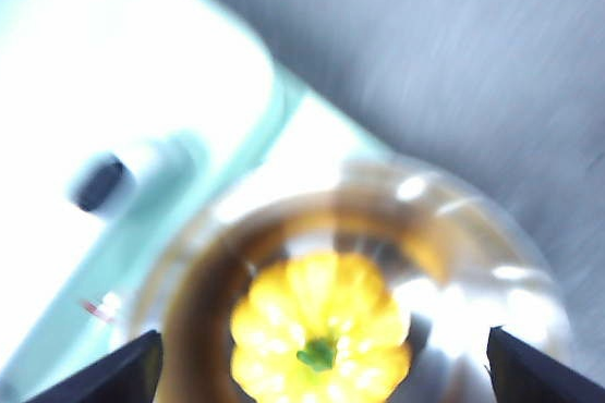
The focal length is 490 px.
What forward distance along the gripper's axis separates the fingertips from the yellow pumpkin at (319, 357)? 63 mm.
